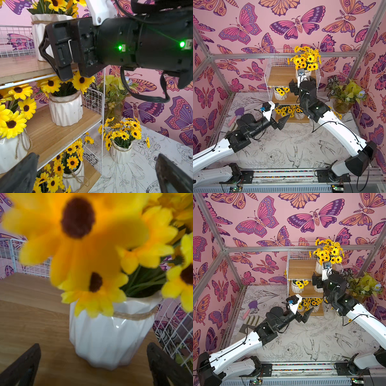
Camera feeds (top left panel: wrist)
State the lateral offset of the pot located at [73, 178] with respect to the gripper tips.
left by 7.3 cm
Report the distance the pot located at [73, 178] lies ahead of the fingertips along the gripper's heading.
15.7 cm
